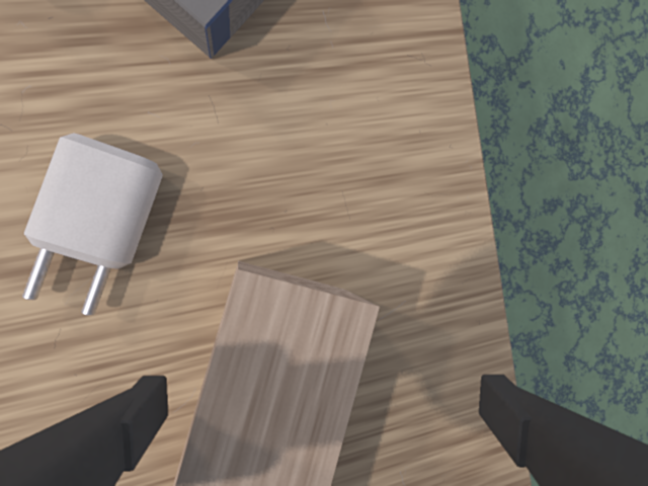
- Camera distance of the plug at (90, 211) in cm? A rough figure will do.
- 13 cm
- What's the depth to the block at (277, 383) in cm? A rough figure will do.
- 12 cm
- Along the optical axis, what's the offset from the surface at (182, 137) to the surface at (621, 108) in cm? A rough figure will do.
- 80 cm
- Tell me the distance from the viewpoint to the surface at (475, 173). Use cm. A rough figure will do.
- 18 cm
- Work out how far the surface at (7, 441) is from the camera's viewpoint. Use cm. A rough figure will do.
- 14 cm
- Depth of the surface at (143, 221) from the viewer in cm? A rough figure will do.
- 14 cm
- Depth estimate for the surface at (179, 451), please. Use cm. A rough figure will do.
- 15 cm
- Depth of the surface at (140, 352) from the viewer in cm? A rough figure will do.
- 15 cm
